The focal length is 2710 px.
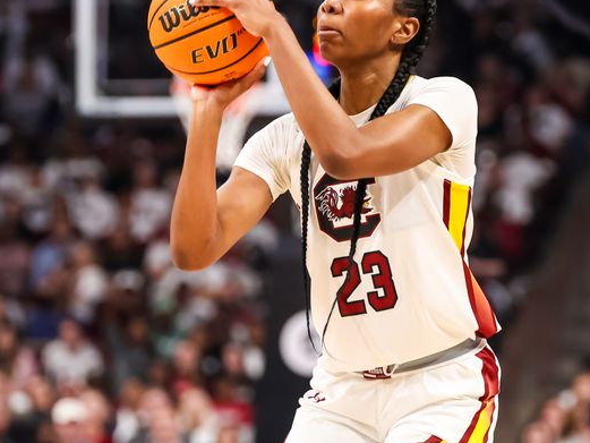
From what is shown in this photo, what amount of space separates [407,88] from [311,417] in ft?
3.37

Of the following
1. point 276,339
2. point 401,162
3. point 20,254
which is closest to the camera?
point 401,162

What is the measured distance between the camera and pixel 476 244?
26.1 meters

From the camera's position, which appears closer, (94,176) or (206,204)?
(206,204)

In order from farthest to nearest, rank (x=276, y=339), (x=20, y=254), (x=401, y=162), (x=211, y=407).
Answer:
(x=20, y=254)
(x=211, y=407)
(x=276, y=339)
(x=401, y=162)

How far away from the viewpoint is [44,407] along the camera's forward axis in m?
21.6

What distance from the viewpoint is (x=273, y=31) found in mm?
7329

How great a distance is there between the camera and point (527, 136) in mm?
29617

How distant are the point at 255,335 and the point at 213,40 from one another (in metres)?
16.7

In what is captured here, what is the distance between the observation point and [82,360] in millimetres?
24677

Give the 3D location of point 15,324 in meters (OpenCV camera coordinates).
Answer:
(-2.68, 0.99, 25.97)

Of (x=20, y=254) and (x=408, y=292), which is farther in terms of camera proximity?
(x=20, y=254)

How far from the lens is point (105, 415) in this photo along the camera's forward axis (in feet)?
73.0

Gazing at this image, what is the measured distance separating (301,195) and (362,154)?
113 cm

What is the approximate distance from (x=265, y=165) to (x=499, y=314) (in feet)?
52.9

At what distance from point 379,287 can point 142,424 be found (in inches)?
543

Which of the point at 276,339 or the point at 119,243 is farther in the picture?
the point at 119,243

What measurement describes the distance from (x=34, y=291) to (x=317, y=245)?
745 inches

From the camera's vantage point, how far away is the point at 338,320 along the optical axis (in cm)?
794

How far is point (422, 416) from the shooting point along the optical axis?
767 centimetres

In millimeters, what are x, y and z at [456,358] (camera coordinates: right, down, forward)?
(474, 401, 7913)

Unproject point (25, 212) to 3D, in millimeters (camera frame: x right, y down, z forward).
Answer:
(-2817, -95, 28356)

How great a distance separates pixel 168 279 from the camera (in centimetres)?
2657
